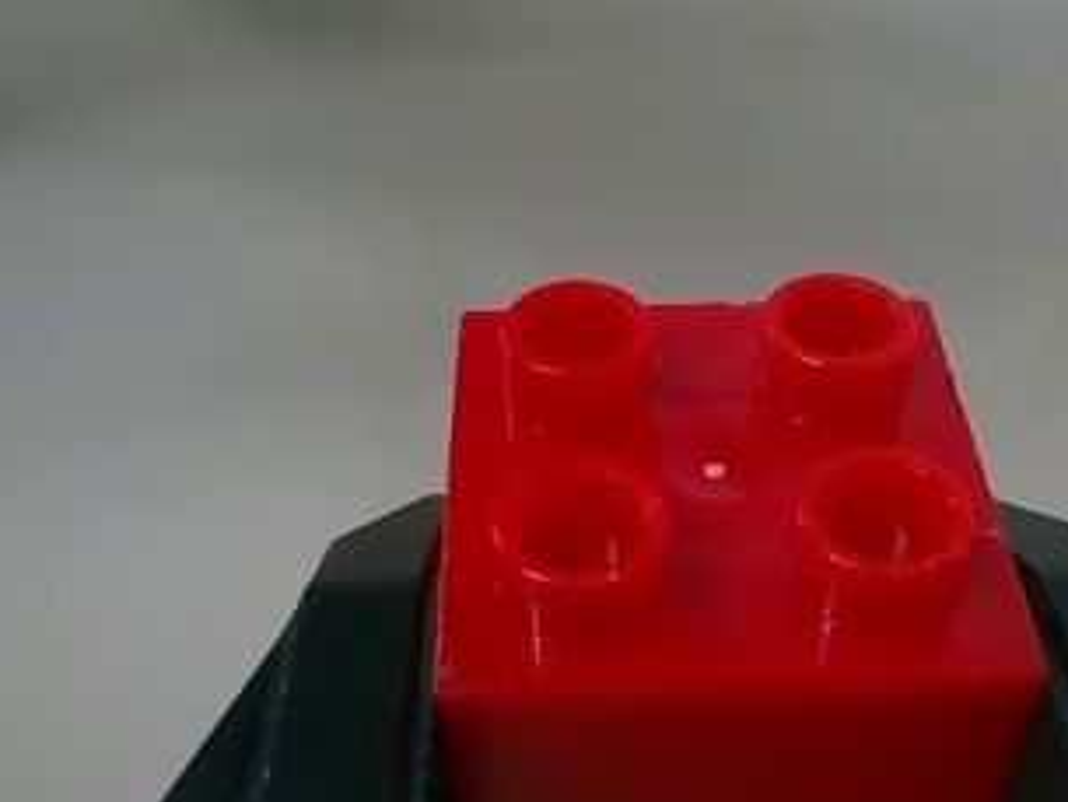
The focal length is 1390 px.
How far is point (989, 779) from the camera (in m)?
0.072
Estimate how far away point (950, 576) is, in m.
0.069
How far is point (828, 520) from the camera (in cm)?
7.2
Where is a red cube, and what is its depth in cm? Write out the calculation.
Position in the image: (744, 663)
Opposite edges: (438, 651), (1033, 642)
Size in pixels = sqrt((1033 - 438)^2 + (651 - 642)^2) = 595 px
True size: about 3.0 cm
Distance from the camera = focal length * true size / size in pixels = 1390 * 3.0 / 595 = 7.0 cm
